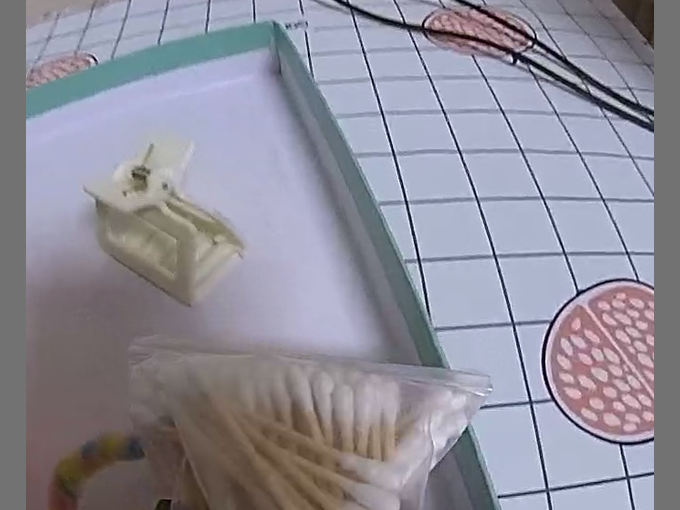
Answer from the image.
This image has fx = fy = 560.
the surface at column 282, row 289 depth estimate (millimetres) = 197
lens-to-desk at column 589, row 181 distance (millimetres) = 234
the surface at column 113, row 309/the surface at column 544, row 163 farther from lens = surface at column 544, row 163
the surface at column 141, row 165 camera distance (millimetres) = 175
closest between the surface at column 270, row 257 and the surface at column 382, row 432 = surface at column 382, row 432
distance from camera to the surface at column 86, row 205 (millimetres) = 227
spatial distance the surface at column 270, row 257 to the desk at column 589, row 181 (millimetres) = 145
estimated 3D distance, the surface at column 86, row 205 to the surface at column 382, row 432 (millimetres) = 180
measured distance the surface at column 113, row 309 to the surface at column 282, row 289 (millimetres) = 63
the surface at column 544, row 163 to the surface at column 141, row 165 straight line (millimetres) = 169
